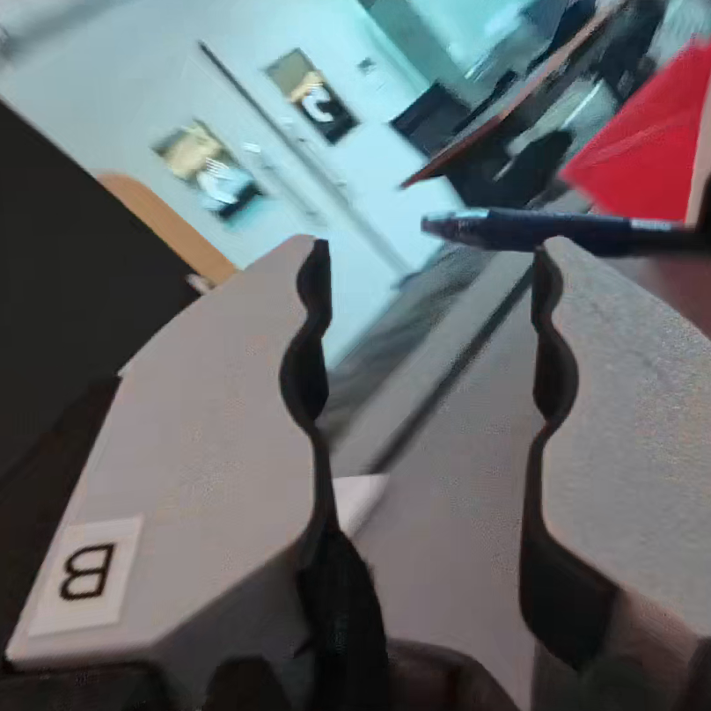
Input: How far is the spot at pixel (107, 390) from where the picture was taken?
A) 10 cm
B) 2 cm
C) 1 cm
D) 5 cm
Output: A) 10 cm
Input: What is the distance between the camera and the spot at pixel (186, 602)?
A) 23 cm
B) 10 cm
C) 7 cm
D) 16 cm
Output: C) 7 cm
Input: Which lies at a shorter distance from the camera: the spot at pixel (128, 164) or the spot at pixel (440, 529)?
A) the spot at pixel (128, 164)
B) the spot at pixel (440, 529)
Output: B) the spot at pixel (440, 529)
Input: what depth is the spot at pixel (110, 137) at
A) 305 cm
B) 496 cm
Output: B) 496 cm
